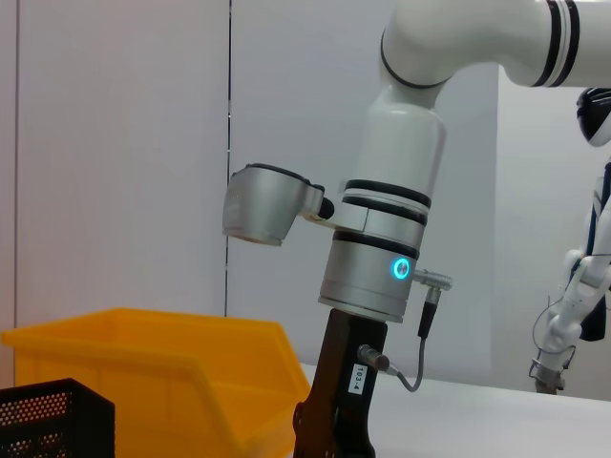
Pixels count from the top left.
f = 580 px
Along the camera's viewing axis, the spot at <154, 277> is 749mm out.
Measured in 3D, the distance from the spot at <154, 277> to the spot at <222, 307> is 189mm.
The spot at <180, 114> sits 795mm from the camera.
The range from the camera to the spot at <52, 305> is 595mm.
The distance between the lens and the spot at <248, 361> is 526mm.
The estimated depth of the spot at <222, 307> from the camera is 915mm.
The range from the camera to the spot at <499, 353> is 2301mm.
The estimated distance from the spot at <180, 114> to the spot at <52, 305> is 321mm.
